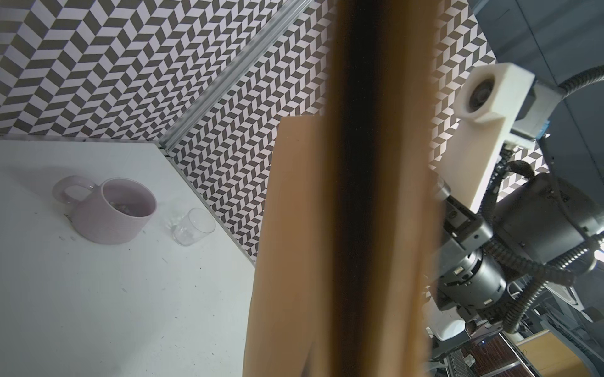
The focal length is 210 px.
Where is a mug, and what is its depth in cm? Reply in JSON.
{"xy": [105, 223], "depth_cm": 38.2}
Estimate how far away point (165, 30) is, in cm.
41.8
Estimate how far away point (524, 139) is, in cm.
13.5
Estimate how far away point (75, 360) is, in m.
0.304
